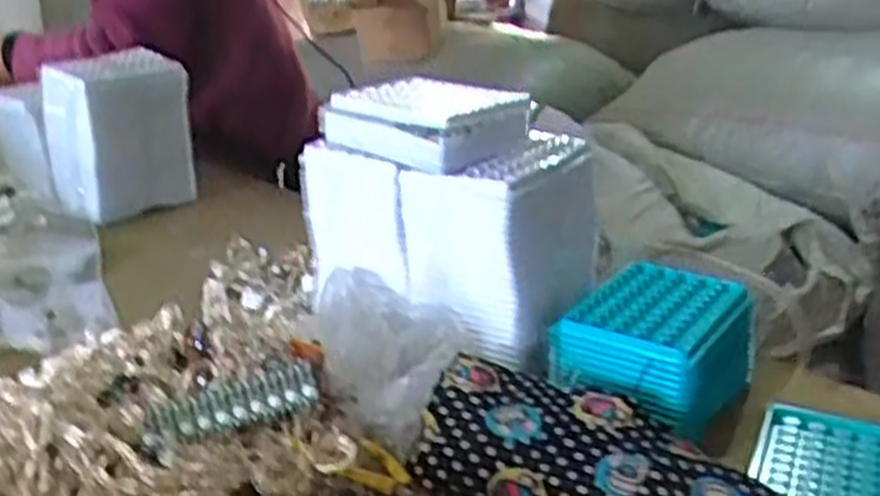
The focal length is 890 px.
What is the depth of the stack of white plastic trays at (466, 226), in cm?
65.4
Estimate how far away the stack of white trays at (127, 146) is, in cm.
98.6
